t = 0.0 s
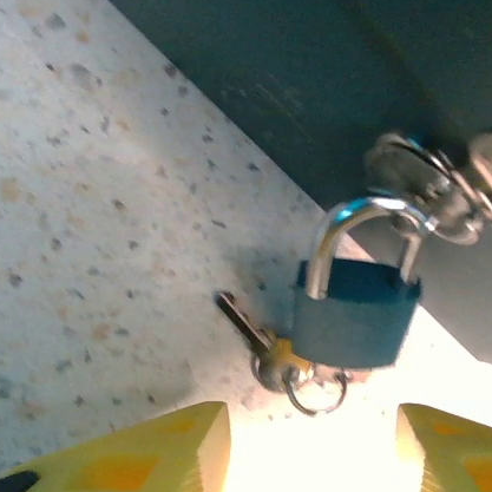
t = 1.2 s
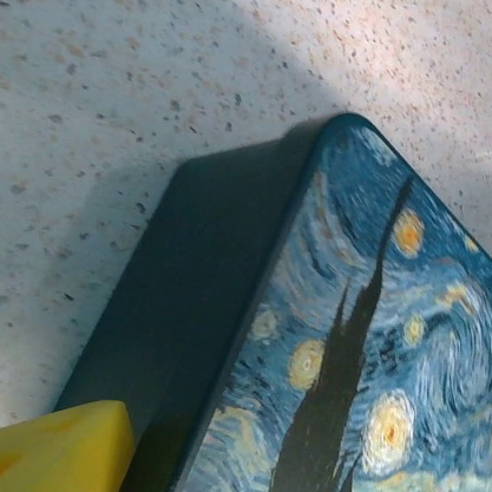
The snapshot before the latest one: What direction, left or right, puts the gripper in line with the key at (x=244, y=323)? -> left
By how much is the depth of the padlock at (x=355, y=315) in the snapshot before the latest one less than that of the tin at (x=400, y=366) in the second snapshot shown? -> 1.6 inches
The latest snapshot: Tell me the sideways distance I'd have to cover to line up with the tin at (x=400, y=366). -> 1.0 inches right
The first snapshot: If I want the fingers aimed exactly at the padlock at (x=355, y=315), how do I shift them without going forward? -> 0.3 inches right, 1.0 inches up
